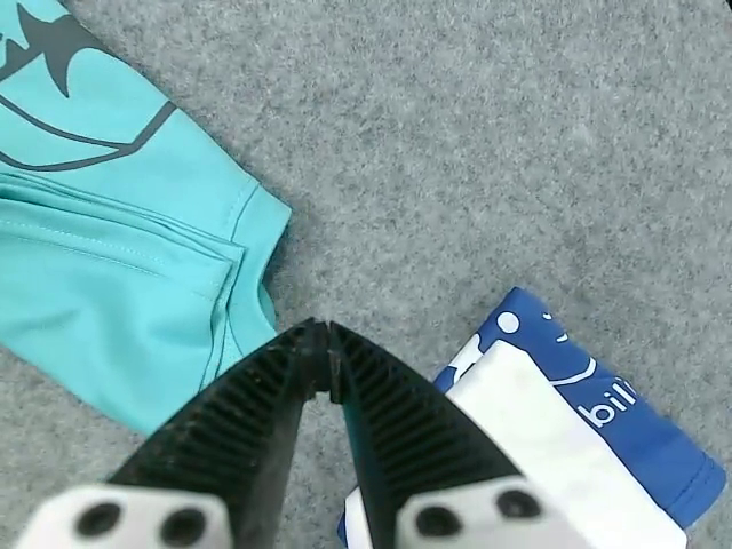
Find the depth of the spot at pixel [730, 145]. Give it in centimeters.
approx. 29.3 centimetres
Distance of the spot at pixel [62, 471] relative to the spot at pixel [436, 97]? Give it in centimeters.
approx. 25.1 centimetres
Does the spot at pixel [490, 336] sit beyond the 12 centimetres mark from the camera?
yes
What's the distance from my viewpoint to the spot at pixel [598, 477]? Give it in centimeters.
approx. 27.5 centimetres
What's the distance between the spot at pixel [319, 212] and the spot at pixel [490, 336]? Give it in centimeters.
approx. 10.7 centimetres
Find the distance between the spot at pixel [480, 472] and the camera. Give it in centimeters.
approx. 8.6 centimetres
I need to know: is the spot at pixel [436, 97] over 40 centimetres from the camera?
no
